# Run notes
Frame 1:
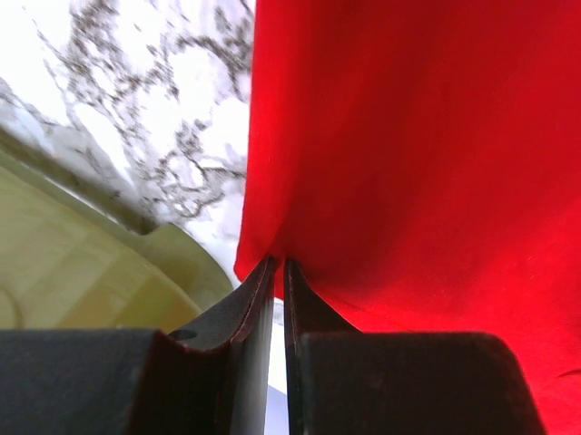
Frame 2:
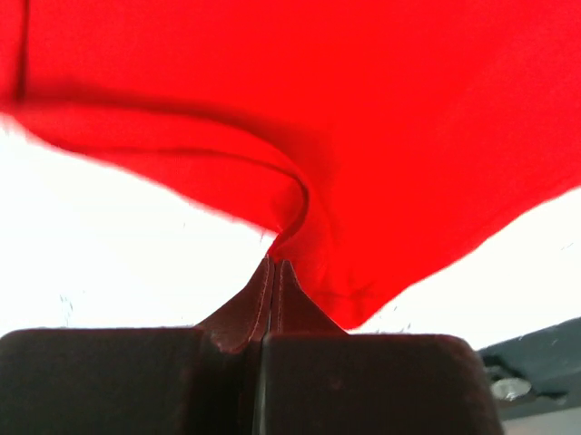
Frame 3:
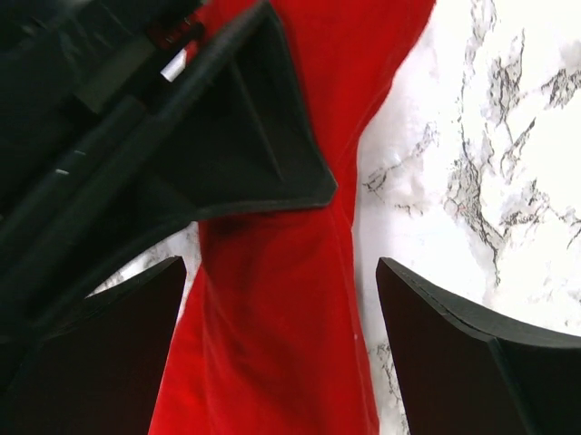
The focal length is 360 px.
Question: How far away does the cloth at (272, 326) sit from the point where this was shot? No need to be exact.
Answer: The camera is 13 centimetres from the cloth at (272, 326).

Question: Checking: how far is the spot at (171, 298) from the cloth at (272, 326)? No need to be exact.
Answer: I get 4 centimetres.

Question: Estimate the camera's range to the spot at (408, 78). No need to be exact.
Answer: Close to 18 centimetres.

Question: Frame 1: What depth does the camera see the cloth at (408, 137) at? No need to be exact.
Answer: Around 9 centimetres.

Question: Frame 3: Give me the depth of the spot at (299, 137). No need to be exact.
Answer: Roughly 13 centimetres from the viewpoint.

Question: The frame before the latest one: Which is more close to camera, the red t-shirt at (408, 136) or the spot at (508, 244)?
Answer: The red t-shirt at (408, 136), it seems.

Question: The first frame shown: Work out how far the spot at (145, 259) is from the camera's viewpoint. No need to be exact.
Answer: Estimated at 16 centimetres.

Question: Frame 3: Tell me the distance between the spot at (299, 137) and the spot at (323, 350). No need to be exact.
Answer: About 8 centimetres apart.

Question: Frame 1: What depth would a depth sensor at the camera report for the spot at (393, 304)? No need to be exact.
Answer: It's 14 centimetres away.

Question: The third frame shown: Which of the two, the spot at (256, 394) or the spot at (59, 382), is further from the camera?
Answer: The spot at (256, 394) lies farther out.

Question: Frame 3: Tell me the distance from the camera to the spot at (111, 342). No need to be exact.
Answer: Close to 9 centimetres.

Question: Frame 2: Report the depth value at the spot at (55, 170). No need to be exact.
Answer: Looks like 17 centimetres.

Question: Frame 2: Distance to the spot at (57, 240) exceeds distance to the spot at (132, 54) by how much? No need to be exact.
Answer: By about 7 centimetres.

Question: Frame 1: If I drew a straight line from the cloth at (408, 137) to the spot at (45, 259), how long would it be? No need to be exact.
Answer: Best guess: 14 centimetres.

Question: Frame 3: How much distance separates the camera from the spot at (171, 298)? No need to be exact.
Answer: Looks like 14 centimetres.

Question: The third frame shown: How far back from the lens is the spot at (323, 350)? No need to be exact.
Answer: Around 13 centimetres.

